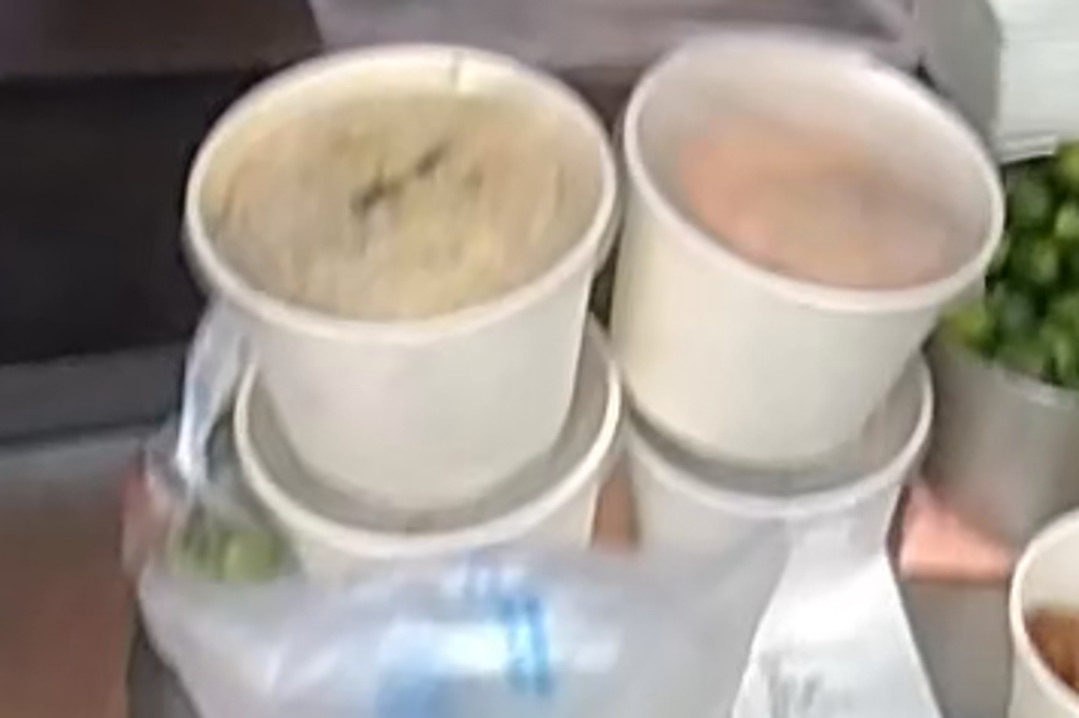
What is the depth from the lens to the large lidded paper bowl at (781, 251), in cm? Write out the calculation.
Edges: (797, 34), (797, 470)
Physical size parallel to the image plane ≈ 16.3 cm
Size in pixels = 470 − 34 = 436 px
Focal length ≈ 1770 px
Distance = focal length × physical size ÷ size in pixels = 1770 × 16.3 ÷ 436 = 66.2 cm
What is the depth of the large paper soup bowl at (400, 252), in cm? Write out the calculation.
Edges: (397, 46), (397, 514)
Physical size parallel to the image plane ≈ 16.4 cm
Size in pixels = 514 − 46 = 468 px
Distance = focal length × physical size ÷ size in pixels = 1770 × 16.4 ÷ 468 = 62.0 cm
